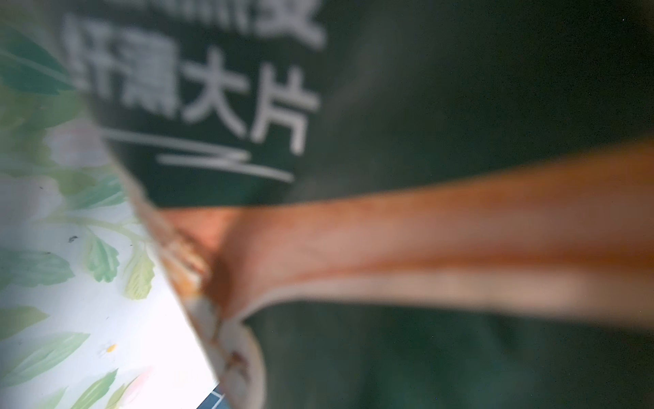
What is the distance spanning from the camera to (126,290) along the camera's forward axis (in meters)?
0.219

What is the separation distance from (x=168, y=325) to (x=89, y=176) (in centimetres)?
20.3

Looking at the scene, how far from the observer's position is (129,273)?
0.218 metres

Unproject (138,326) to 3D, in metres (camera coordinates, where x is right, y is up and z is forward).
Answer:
(-0.207, -0.114, 0.246)

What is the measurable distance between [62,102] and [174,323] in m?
0.257

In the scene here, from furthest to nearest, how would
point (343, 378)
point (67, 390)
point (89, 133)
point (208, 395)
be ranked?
point (208, 395) → point (67, 390) → point (89, 133) → point (343, 378)

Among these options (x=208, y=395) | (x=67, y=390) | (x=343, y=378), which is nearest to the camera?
(x=343, y=378)

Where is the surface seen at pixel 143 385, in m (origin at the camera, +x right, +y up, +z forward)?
(-0.230, -0.199, 0.281)

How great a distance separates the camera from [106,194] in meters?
0.178

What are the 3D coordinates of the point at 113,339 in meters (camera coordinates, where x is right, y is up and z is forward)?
(-0.212, -0.116, 0.224)

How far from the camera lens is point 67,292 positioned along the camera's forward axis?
17.5cm

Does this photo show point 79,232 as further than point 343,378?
Yes

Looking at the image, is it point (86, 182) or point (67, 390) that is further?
point (67, 390)

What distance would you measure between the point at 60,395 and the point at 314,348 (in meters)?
0.290

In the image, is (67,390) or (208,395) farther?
(208,395)

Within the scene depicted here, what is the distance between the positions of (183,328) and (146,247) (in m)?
0.152

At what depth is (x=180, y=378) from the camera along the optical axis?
0.352 meters

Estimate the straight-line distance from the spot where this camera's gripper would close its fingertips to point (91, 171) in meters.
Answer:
0.202

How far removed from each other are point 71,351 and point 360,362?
0.904 ft

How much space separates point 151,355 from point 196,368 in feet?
0.457

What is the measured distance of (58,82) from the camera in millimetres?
137

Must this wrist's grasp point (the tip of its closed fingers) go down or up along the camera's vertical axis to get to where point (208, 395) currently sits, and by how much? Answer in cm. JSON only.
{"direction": "down", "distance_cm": 30.1}

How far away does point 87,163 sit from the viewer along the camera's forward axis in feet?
0.530

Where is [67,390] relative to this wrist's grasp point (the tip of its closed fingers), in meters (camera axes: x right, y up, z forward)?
(-0.229, -0.093, 0.103)

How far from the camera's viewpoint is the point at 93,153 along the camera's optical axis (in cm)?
16.2

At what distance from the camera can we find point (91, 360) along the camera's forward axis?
210 mm

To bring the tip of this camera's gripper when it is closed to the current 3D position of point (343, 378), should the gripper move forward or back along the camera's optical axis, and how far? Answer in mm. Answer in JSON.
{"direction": "back", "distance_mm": 40}
